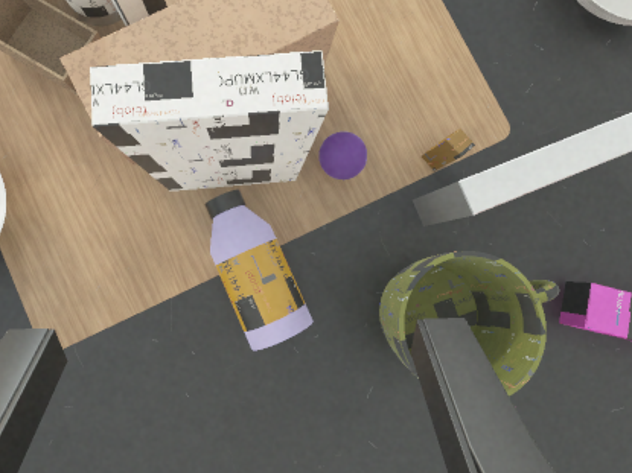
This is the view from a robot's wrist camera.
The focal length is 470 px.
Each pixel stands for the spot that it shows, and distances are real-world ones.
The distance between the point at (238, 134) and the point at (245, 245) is 11.9 cm.
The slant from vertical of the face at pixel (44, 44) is 90°.
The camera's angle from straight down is 8°.
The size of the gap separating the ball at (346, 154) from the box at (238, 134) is 2.0 cm.
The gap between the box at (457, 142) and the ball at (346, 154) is 5.3 cm.
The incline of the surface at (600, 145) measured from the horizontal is 0°.
